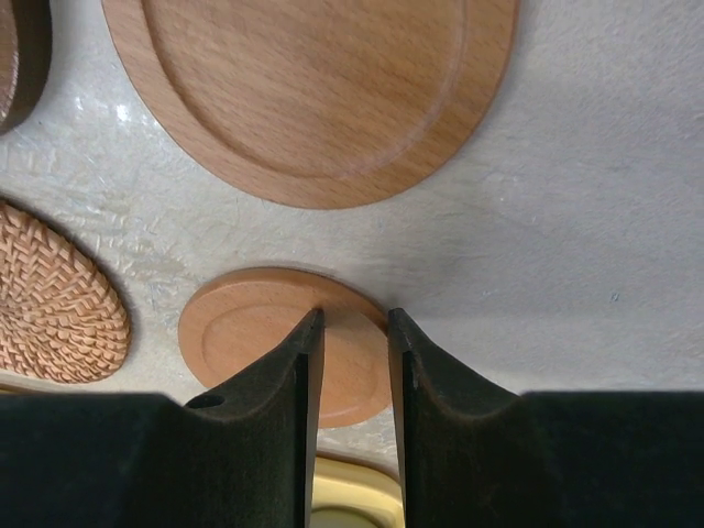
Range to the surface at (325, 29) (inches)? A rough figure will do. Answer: 4in
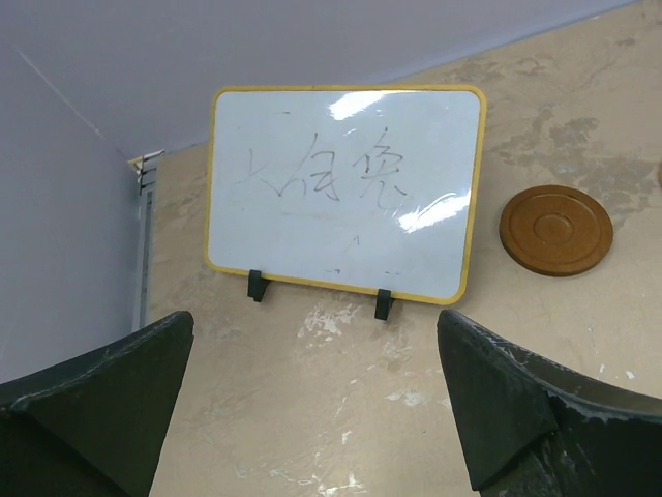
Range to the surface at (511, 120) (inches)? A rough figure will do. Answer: 21in
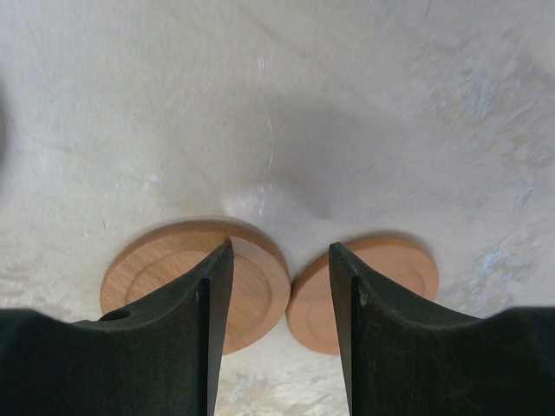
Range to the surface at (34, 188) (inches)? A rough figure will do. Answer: 5in
